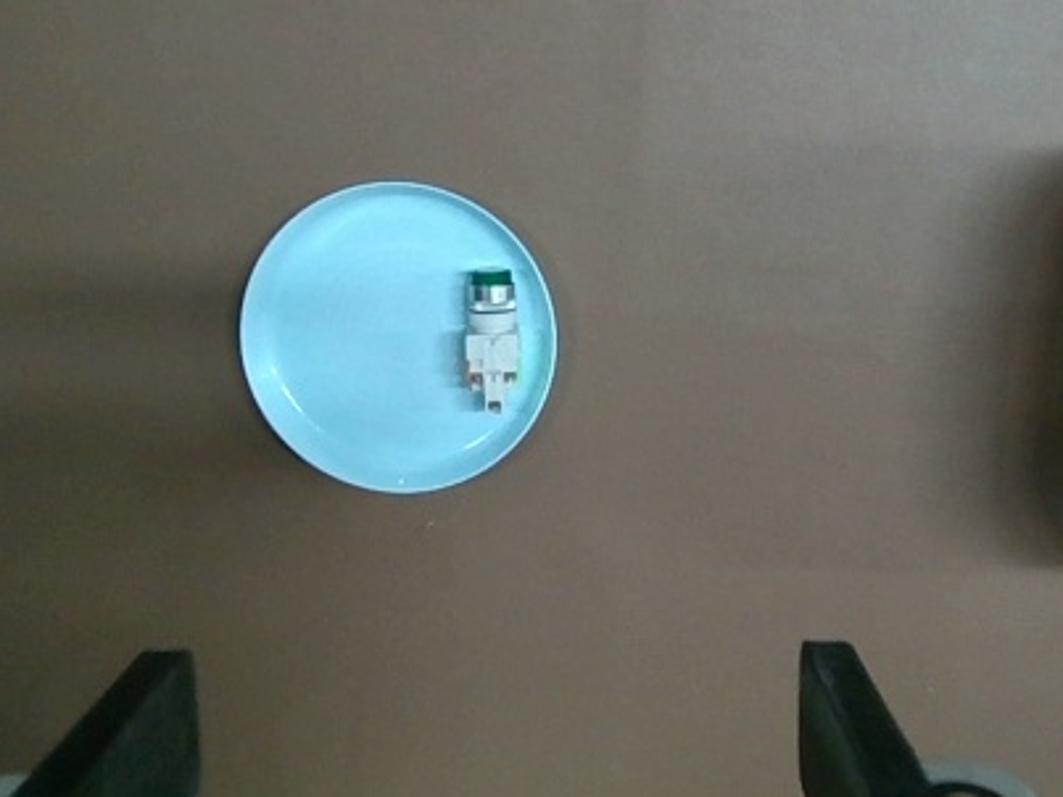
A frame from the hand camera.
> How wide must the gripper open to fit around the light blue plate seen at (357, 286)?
That'd be about 18.5 cm.
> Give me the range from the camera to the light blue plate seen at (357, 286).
The depth is 60.5 cm.
